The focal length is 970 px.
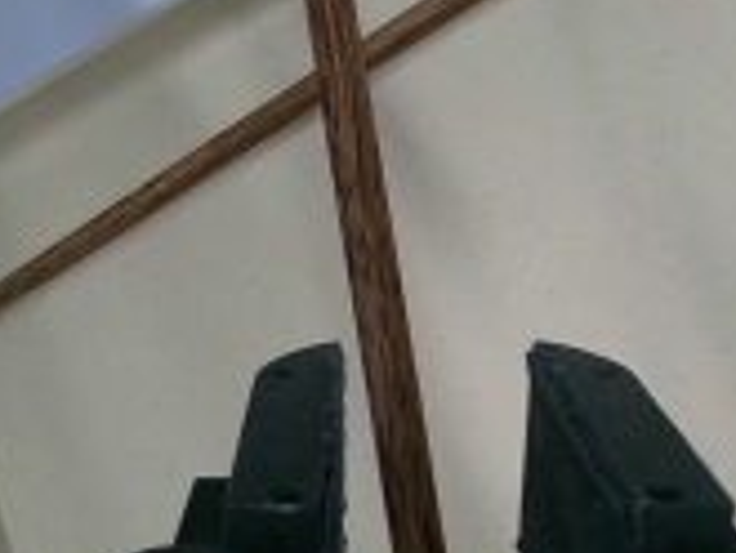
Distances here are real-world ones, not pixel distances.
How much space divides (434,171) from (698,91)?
5.6 centimetres

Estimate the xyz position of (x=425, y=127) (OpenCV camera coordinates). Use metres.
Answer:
(0.013, -0.032, 0.216)

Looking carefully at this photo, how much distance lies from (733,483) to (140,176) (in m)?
0.146

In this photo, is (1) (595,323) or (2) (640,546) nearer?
(2) (640,546)

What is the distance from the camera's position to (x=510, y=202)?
0.205 meters

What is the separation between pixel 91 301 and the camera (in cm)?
22.1

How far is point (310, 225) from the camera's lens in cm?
21.4

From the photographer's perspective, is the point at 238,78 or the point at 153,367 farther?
the point at 238,78

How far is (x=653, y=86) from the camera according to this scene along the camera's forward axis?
8.12 inches

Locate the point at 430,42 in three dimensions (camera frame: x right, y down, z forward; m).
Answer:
(0.014, -0.052, 0.223)

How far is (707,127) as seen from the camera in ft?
0.658

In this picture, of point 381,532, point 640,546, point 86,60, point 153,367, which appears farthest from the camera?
point 86,60

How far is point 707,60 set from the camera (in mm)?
205

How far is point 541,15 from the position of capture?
21.9 cm

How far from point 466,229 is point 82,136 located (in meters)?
0.099

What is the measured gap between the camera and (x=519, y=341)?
194mm

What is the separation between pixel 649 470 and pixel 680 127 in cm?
13.8
